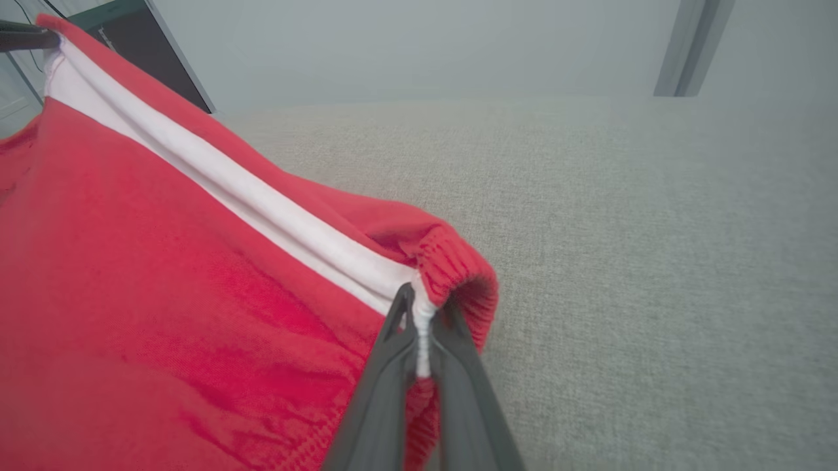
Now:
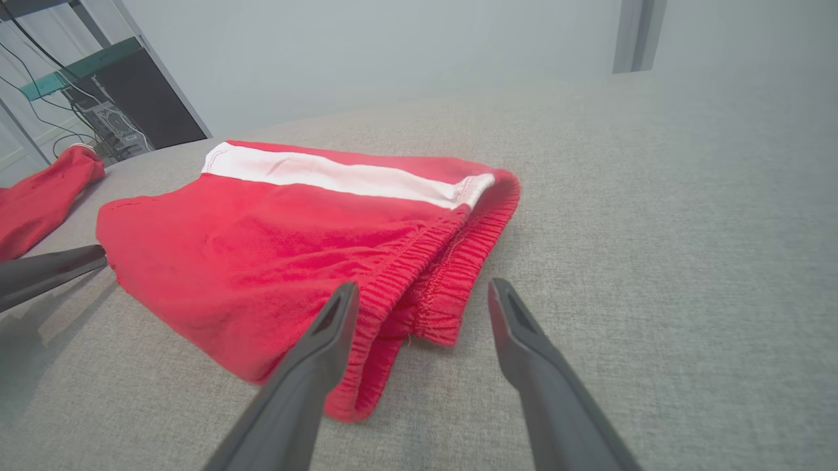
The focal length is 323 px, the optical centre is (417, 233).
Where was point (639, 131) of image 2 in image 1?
[701, 188]
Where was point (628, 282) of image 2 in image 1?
[679, 446]
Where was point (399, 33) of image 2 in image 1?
[421, 17]
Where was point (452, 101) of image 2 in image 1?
[470, 109]
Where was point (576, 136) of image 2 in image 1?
[619, 184]
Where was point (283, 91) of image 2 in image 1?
[290, 68]
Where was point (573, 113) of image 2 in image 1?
[615, 148]
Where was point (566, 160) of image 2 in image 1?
[604, 219]
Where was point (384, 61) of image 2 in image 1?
[402, 47]
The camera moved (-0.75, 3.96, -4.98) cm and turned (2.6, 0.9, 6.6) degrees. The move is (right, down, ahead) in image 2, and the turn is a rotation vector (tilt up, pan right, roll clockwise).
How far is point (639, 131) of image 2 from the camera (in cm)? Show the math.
In image 1: (701, 188)
Lens distortion: small
Corrected for the turn = (701, 188) rotated by (-2.6, -0.9, -6.6) degrees = (684, 172)
Parallax in x = 684 − 639 = 45 px
Pixels from centre = 684 − 417 = 267 px
Depth = (focal length × move right − pixels from centre × move ahead) ÷ parallax = (323 × (-0.75) − 267 × (-4.98)) ÷ 45 = (-242.25 − (-1329.66)) ÷ 45 = 1087.41 ÷ 45 = 24.2 cm
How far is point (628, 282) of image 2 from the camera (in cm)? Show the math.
In image 1: (679, 446)
Lens distortion: too large to triangulate
Depth ≈ 14.7 cm
